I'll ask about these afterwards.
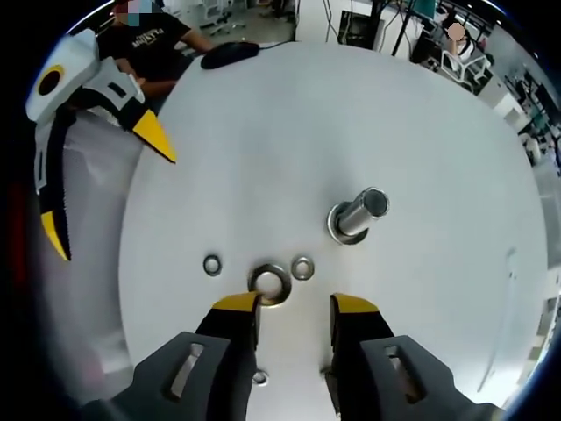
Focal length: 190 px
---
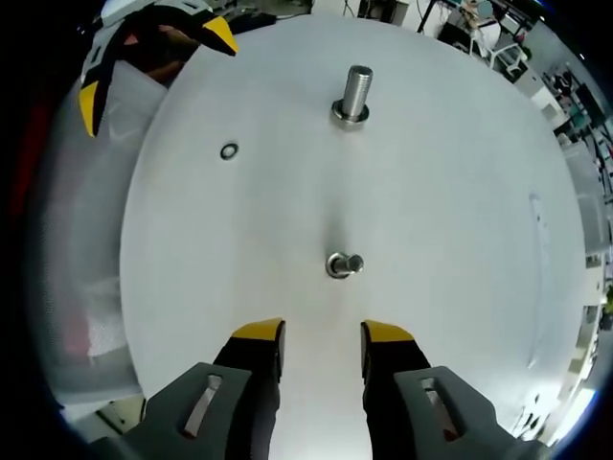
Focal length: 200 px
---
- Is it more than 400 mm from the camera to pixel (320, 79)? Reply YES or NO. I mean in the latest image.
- NO.
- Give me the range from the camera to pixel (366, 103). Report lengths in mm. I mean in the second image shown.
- About 187 mm.
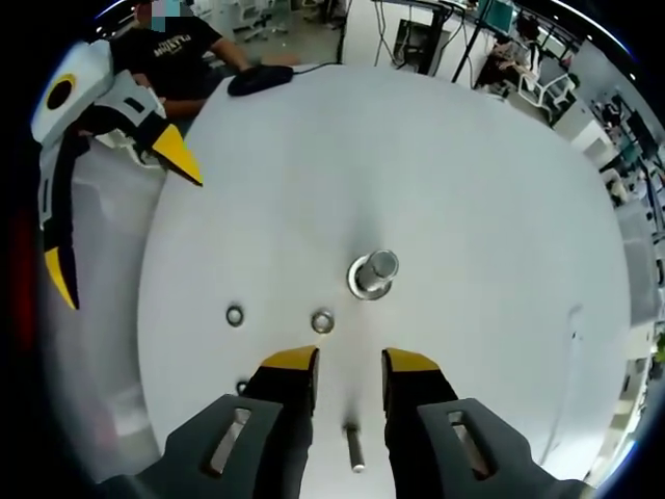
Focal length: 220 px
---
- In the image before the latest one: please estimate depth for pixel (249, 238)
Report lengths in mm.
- About 157 mm.
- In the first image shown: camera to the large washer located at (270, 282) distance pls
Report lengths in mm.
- About 144 mm.
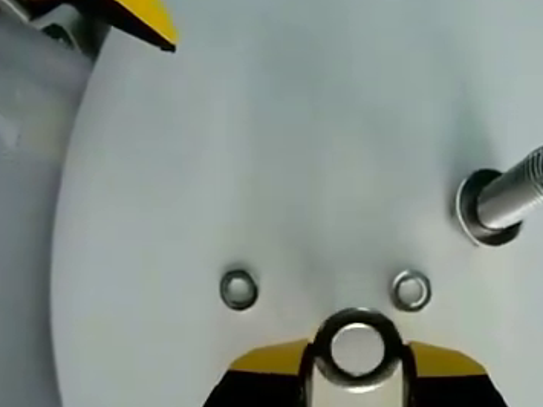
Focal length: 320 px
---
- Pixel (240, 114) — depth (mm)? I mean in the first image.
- About 197 mm.
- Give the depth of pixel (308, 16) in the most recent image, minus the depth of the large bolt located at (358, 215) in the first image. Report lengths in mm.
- 81 mm.
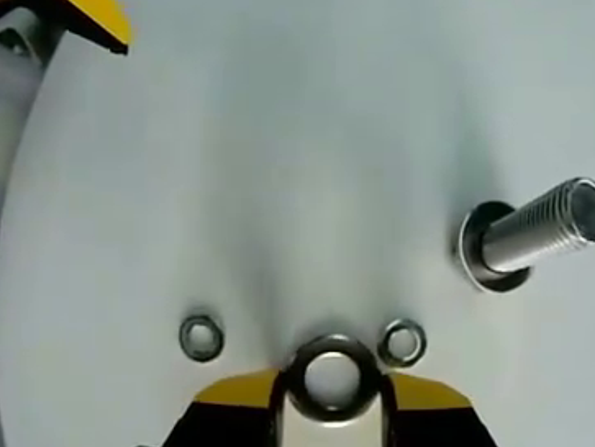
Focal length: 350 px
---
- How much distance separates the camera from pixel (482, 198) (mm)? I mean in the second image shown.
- About 173 mm.
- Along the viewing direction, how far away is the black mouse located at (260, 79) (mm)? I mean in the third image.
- About 258 mm.
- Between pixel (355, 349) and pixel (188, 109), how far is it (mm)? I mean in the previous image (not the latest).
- About 153 mm.
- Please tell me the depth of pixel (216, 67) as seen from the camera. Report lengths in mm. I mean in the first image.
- About 237 mm.
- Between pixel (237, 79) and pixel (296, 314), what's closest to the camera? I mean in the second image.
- Pixel (296, 314).
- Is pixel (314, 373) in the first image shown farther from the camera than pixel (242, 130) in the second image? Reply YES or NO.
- NO.
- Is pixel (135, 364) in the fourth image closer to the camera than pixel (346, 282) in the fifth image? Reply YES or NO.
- NO.
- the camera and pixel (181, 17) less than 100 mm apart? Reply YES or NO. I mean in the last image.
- NO.
